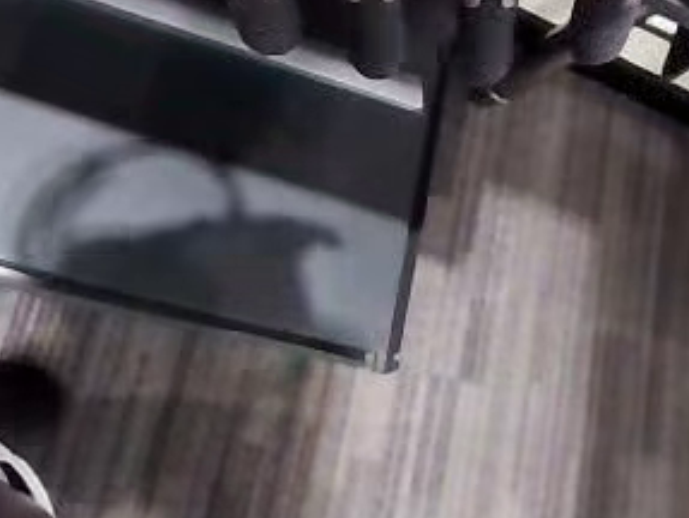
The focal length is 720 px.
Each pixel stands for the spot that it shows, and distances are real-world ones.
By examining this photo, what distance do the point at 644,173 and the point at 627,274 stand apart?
0.125 metres

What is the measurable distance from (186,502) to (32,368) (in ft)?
0.488

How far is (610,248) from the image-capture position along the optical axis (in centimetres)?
75.1

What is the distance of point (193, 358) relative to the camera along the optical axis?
0.601 meters

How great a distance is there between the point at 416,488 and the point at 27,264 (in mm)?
365

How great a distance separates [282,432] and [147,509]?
11.0cm

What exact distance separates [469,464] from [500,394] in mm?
71

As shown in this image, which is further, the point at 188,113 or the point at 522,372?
the point at 522,372

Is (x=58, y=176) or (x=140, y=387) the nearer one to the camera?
(x=58, y=176)

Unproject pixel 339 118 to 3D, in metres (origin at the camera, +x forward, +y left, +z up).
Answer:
(0.522, 0.002, 0.100)

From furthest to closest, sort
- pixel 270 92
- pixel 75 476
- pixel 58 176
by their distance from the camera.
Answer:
pixel 75 476 > pixel 270 92 > pixel 58 176

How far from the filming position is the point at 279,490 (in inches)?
23.79

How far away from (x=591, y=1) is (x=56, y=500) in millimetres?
542

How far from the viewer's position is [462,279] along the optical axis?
0.688 metres

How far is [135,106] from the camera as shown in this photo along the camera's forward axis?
0.481 m

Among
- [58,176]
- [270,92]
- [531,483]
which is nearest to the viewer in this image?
[58,176]

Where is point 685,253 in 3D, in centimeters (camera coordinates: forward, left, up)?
(78.3, -38.8, 0.6)

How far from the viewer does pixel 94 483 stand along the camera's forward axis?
56.7 centimetres

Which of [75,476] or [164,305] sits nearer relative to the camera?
[164,305]

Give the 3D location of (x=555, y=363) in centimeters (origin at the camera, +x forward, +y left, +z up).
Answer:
(70.3, -21.0, -10.5)

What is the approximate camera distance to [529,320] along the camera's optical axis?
702 millimetres

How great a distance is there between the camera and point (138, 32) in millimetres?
490

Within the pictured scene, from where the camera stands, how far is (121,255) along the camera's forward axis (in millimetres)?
461
